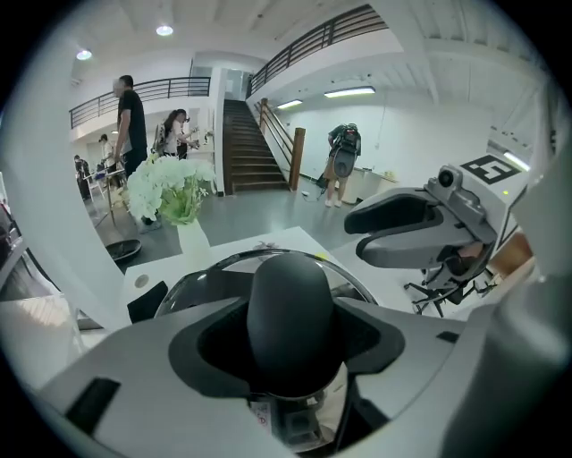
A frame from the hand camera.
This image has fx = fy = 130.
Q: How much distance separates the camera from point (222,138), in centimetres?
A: 169.3 centimetres
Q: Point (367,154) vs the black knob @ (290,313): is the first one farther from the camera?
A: yes
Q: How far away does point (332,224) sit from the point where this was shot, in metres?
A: 1.810 metres
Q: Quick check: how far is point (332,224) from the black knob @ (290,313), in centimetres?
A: 183.6 centimetres
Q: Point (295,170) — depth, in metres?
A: 2.636 metres
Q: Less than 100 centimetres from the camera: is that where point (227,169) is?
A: no
